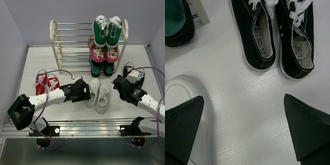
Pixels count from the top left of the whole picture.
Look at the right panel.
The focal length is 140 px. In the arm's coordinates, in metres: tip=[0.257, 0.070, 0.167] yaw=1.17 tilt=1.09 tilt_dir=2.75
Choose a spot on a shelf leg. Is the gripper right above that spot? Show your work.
Shelf leg: at (203, 10)
Where the gripper would land: (247, 104)
Gap right in the image ≈ -0.085 m
Gap up in the image ≈ 0.179 m
Image right, in the arm's axes = (cos(yaw), sin(yaw)) = (cos(1.17), sin(1.17)) = (0.390, 0.921)
Image up, in the arm's axes = (-sin(yaw), cos(yaw)) = (-0.921, 0.390)
Move = gap right × image right + gap up × image up = -0.085 × (0.390, 0.921) + 0.179 × (-0.921, 0.390) = (-0.198, -0.008) m
Target = tip + move = (0.257, 0.070) + (-0.198, -0.008) = (0.059, 0.062) m
Length of the move = √((-0.198)² + (-0.008)²) = 0.198 m
Lined up (within 0.02 m)? 0.198 ≥ 0.02, so no
